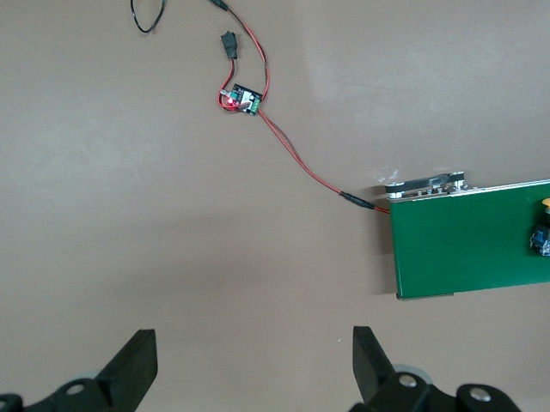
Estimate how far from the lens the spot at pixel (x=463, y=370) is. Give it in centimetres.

59.2

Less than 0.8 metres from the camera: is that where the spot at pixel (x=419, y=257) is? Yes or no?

yes

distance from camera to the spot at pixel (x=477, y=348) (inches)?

22.9

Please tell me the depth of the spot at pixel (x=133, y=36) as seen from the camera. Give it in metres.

0.532

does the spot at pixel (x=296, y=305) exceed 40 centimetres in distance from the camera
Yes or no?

yes

